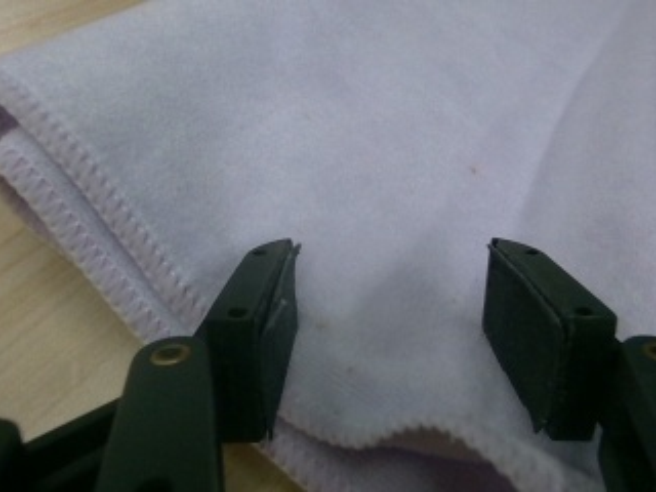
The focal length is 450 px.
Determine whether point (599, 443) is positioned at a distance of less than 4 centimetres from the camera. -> no
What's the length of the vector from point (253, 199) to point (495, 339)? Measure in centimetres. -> around 5.9 centimetres
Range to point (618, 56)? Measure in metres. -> around 0.188 metres
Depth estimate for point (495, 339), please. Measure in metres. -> around 0.089 metres
